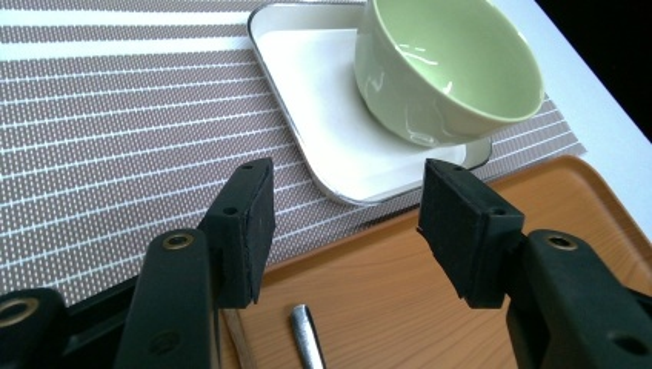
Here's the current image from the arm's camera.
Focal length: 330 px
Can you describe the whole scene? A striped woven mat lies on a pale surface, with a dark-rimmed white dish and a glossy light green bowl on it. In front is a brown tray with a wood-grain look, with a shiny metal piece showing near the bottom edge. Two black gripper fingers reach in from the lower corners.
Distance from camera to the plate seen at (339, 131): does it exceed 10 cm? Yes
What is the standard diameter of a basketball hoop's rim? A standard basketball rim is 18 inches, or about 46 centimetres, across on the inside.
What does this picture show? A black two-fingered gripper is held over a brown wood-look tray, near a green bowl sitting in a white dish.
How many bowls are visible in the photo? Just one.
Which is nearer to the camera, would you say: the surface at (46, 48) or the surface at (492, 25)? The surface at (46, 48)
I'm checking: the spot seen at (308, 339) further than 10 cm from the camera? Yes
